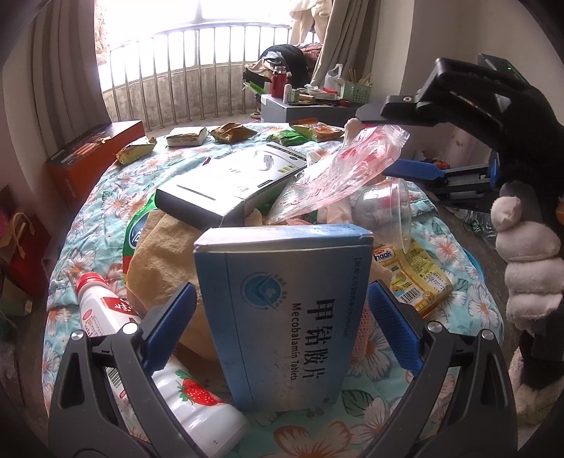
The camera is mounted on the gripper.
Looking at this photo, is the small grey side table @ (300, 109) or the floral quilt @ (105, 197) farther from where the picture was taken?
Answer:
The small grey side table
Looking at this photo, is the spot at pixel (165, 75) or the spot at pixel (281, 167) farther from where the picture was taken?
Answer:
The spot at pixel (165, 75)
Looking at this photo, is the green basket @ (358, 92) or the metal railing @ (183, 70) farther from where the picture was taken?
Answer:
The metal railing
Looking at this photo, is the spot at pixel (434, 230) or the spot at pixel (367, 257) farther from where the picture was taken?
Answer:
The spot at pixel (434, 230)
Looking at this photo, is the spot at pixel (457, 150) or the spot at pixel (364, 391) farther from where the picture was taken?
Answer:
The spot at pixel (457, 150)
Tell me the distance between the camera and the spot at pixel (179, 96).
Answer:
169.4 centimetres
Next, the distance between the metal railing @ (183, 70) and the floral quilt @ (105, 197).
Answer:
201.4 centimetres
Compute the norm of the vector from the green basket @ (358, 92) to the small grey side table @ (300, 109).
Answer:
44.1 centimetres
